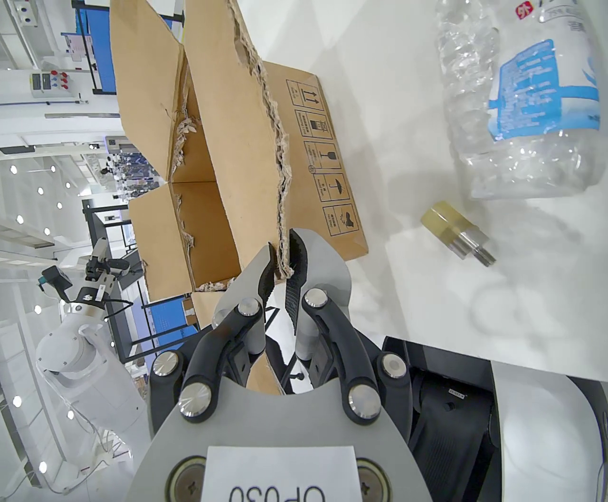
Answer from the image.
### From the camera, how far is the small metal-tipped cylinder at (455, 237)? Reply in plain English.
Its depth is about 6.8 inches.

### Under 8 inches from the camera, point (464, 422)?
no

### How much distance separates the camera from the white table at (403, 156)? Reply in plain English.
Roughly 8.4 inches.

